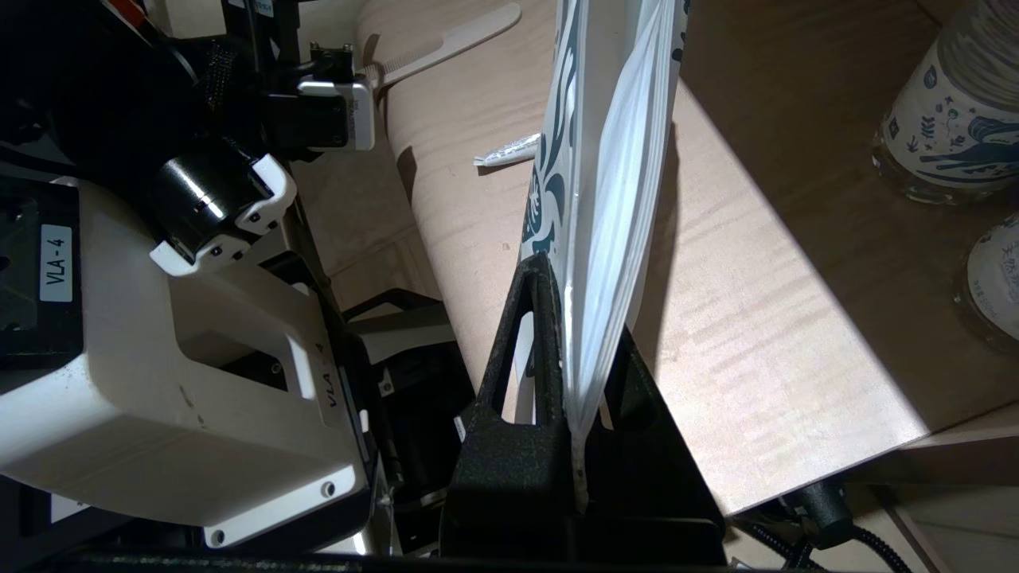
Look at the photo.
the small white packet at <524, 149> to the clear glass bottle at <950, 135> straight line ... 227mm
